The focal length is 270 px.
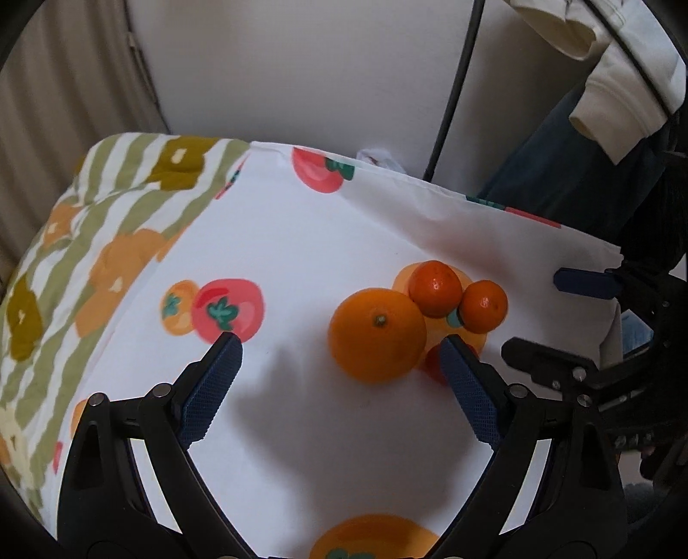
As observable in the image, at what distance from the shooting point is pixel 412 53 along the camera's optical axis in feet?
1.406

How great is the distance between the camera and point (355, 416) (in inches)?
5.70

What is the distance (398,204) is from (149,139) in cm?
82.0

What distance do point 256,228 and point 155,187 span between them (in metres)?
0.495

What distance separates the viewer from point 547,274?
0.526ft

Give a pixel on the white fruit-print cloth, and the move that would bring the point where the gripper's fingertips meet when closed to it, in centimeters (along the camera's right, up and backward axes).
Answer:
[301, 241], offset (-3.3, 5.3, -8.8)

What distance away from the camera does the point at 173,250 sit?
21.7cm

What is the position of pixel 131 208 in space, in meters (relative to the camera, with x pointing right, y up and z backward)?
(-0.477, 0.122, -0.450)

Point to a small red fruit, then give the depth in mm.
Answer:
[432,363], 149 mm

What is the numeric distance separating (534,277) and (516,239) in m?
0.037

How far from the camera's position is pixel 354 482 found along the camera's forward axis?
0.393 ft

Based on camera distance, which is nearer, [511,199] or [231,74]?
[511,199]

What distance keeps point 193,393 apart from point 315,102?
0.740 metres

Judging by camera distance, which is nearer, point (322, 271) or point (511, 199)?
point (322, 271)

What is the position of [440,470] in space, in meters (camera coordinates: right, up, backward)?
(0.063, -0.132, -0.121)

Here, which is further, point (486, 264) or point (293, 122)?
point (293, 122)

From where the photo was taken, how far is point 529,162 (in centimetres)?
29.2

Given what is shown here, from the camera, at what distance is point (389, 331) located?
13.4cm

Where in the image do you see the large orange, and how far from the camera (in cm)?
[377,334], 13.3 cm

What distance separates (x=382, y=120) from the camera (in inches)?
23.80
